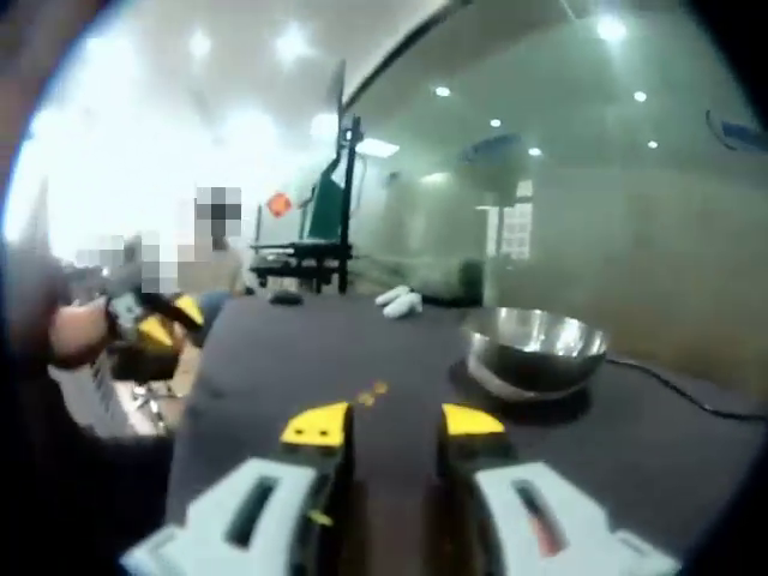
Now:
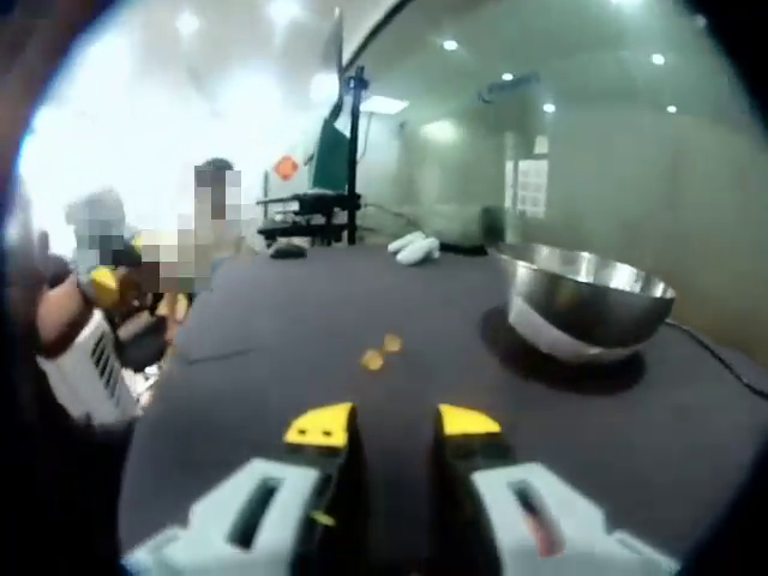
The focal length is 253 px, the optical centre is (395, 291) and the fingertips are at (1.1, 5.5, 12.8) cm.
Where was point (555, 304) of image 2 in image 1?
[499, 363]
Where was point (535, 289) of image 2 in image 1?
[486, 353]
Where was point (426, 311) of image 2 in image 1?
[407, 362]
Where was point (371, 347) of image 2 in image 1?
[364, 392]
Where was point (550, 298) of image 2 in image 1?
[495, 359]
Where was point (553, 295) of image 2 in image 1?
[498, 358]
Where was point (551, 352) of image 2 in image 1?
[499, 395]
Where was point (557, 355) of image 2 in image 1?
[504, 398]
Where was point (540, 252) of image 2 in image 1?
[500, 315]
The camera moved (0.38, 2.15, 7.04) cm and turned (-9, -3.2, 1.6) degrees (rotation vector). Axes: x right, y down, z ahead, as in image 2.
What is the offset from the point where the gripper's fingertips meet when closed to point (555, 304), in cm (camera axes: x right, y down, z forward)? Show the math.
Match in image 1: (499, 363)
Lens distortion: too large to triangulate
Depth: about 14.3 cm
Right of the camera: about 10.6 cm
Down from the camera: about 0.9 cm
From the fingertips = (right, down, depth) - fingertips = (10.6, 0.9, 14.3) - (1.1, 5.5, 12.8) = (9.5, -4.6, 1.5) cm
Would closing now pinch that exact spot? no
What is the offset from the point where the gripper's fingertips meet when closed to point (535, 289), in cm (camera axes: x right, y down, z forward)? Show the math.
Match in image 1: (486, 353)
Lens distortion: too large to triangulate
Depth: about 15.3 cm
Right of the camera: about 9.5 cm
Down from the camera: about -0.1 cm
From the fingertips = (right, down, depth) - fingertips = (9.5, -0.1, 15.3) - (1.1, 5.5, 12.8) = (8.4, -5.6, 2.5) cm
Would closing now pinch that exact spot? no
